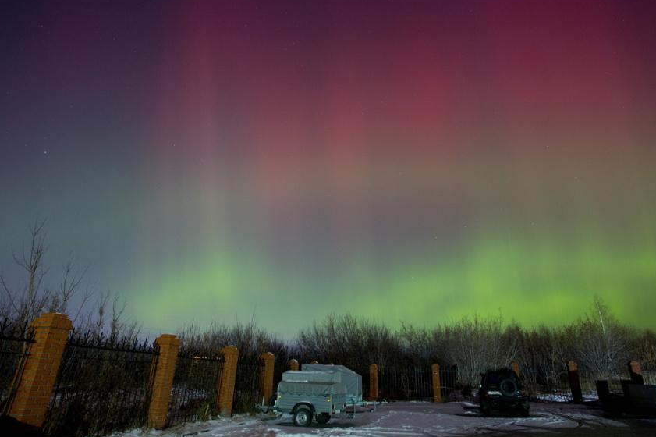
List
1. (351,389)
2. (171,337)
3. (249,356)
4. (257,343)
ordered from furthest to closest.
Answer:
(257,343)
(249,356)
(351,389)
(171,337)

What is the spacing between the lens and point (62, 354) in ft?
33.0

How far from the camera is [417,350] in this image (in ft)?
169

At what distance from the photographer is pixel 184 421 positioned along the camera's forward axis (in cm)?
1431

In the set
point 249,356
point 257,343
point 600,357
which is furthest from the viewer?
point 600,357

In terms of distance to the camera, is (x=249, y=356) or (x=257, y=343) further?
(x=257, y=343)

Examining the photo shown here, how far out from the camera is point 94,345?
12.0 m

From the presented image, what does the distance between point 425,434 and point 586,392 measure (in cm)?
3088

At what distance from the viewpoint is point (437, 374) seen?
30.9m

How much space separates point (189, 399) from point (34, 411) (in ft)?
22.7

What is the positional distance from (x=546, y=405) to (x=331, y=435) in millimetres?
18827

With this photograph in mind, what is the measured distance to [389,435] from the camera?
12963 millimetres

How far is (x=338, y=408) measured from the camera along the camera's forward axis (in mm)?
15682

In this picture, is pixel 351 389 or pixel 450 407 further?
pixel 450 407

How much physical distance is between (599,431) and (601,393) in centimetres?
1372

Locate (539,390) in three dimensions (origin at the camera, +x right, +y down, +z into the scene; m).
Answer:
(18.08, 14.75, 35.26)

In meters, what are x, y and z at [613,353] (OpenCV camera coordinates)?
(32.35, 15.35, 46.22)

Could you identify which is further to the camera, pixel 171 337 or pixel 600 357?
pixel 600 357

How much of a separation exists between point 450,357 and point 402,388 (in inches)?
578

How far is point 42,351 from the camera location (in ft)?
31.5

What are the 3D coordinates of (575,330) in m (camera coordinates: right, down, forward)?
(36.77, 16.77, 60.83)

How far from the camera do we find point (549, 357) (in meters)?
53.4

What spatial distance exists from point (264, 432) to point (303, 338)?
36.3 m
